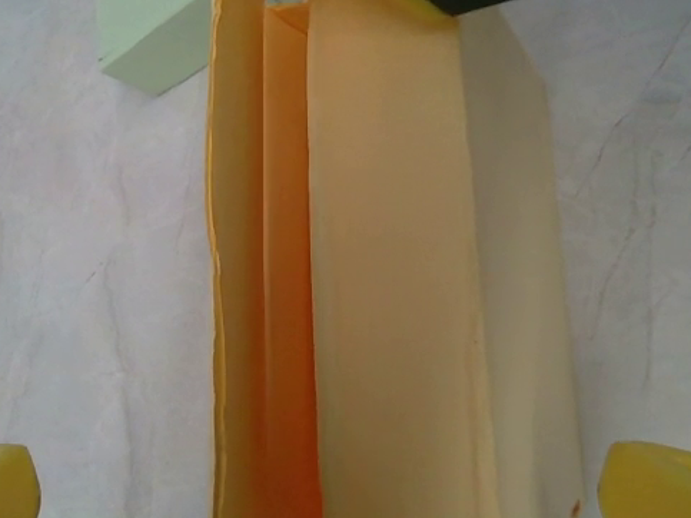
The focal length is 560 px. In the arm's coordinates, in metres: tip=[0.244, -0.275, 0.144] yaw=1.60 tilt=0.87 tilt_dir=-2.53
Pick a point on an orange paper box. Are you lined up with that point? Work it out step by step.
Orange paper box: pixel (394, 274)
Going straight down, the gripper lands at: (385, 460)
Gap right in the picture ≈ 0.004 m
Gap up in the picture ≈ 0.038 m
Picture right, in the arm's axes = (cos(yaw), sin(yaw)) = (cos(1.60), sin(1.60)) = (-0.029, 1.000)
Picture up, in the arm's axes = (-sin(yaw), cos(yaw)) = (-1.000, -0.029)
Move = gap right × picture right + gap up × picture up = 0.004 × (-0.029, 1.000) + 0.038 × (-1.000, -0.029) = (-0.038, 0.003) m
New position = tip + move = (0.244, -0.275) + (-0.038, 0.003) = (0.206, -0.272) m
Distance to move = √((-0.038)² + 0.003²) = 0.038 m
Lined up (within 0.02 m)? 0.038 ≥ 0.02, so no
